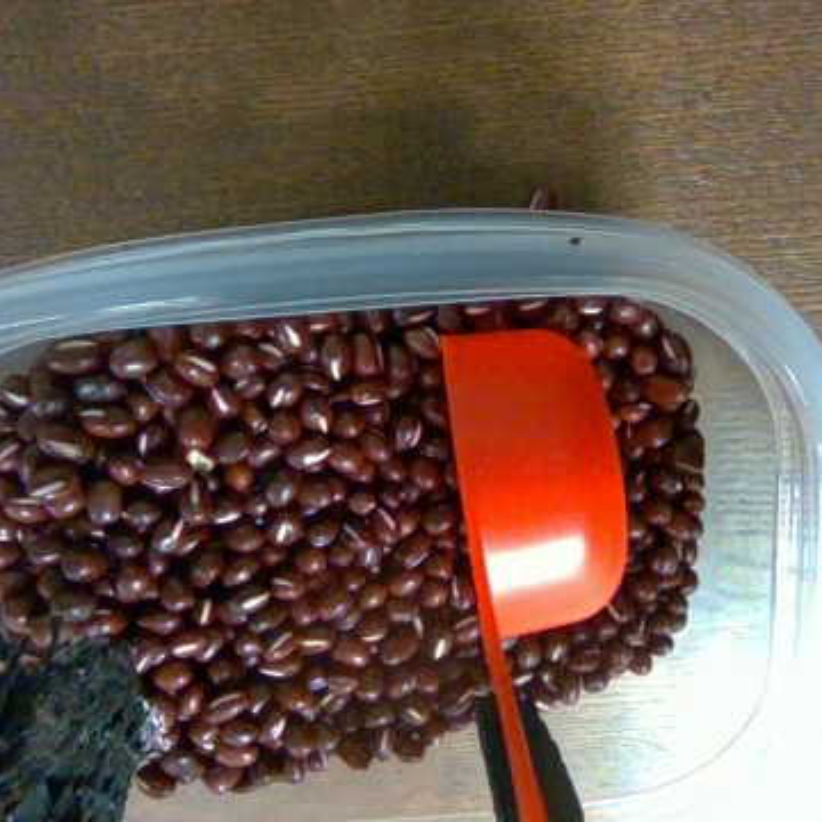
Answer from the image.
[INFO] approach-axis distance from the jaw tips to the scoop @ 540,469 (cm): 4
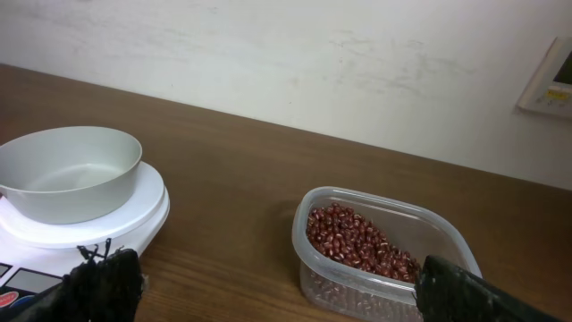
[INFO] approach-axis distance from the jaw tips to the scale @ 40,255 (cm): 12
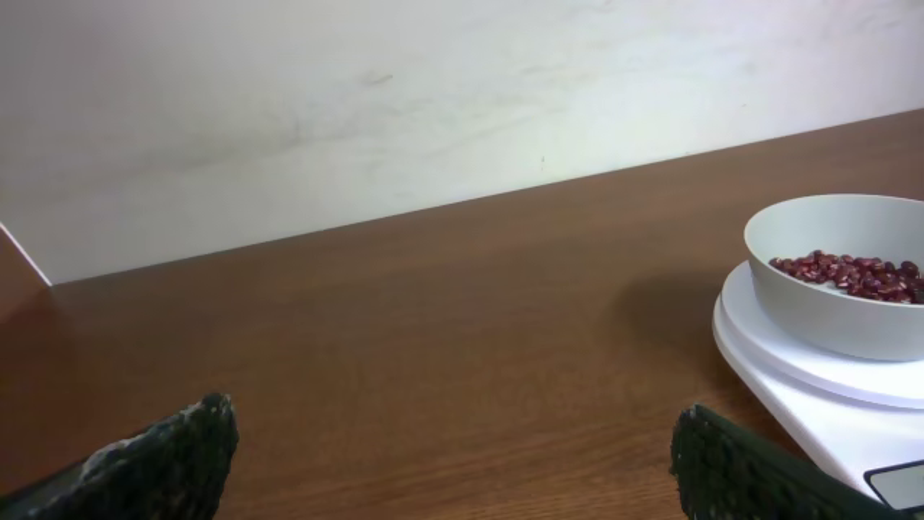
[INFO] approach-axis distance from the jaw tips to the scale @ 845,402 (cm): 11
